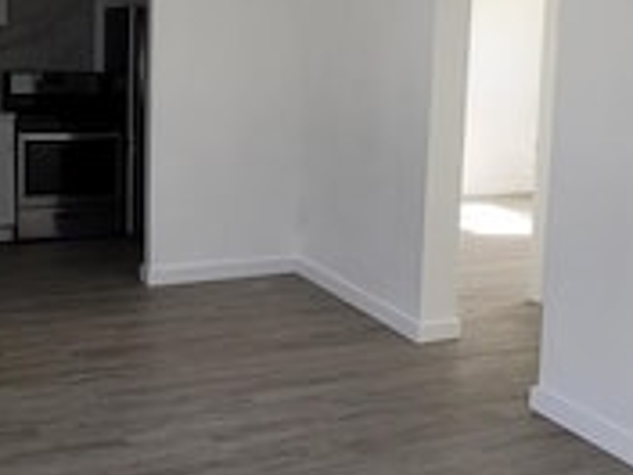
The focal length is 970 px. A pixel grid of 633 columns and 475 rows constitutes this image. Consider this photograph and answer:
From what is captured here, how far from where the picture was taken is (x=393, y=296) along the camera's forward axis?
4.80m

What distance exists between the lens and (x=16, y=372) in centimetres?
399

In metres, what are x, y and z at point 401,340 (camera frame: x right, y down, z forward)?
(0.38, 0.46, 4.63)

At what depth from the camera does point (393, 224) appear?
477cm

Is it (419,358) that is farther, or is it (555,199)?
(419,358)

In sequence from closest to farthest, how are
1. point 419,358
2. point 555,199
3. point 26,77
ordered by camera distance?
point 555,199 < point 419,358 < point 26,77

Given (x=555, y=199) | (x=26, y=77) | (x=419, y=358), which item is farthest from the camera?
(x=26, y=77)

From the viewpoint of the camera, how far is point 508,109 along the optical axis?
8.86 m

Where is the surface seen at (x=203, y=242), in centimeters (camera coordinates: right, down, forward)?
(-64, 2, 539)

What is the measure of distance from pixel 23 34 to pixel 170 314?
292cm

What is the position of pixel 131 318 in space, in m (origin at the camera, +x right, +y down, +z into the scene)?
(-0.91, 0.38, 4.74)

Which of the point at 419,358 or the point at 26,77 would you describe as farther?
the point at 26,77

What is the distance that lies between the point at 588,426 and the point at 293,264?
2.34 meters

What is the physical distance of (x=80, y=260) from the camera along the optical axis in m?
5.78

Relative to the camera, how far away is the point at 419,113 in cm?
447

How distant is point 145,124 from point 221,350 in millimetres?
1735

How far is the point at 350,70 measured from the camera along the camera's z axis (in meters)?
4.99

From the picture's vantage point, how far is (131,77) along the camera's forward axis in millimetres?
6092

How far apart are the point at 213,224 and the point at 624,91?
265 cm

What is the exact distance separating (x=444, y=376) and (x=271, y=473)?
3.93ft

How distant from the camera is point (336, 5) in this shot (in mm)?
5042

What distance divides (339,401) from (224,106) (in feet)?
6.62

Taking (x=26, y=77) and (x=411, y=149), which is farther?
(x=26, y=77)
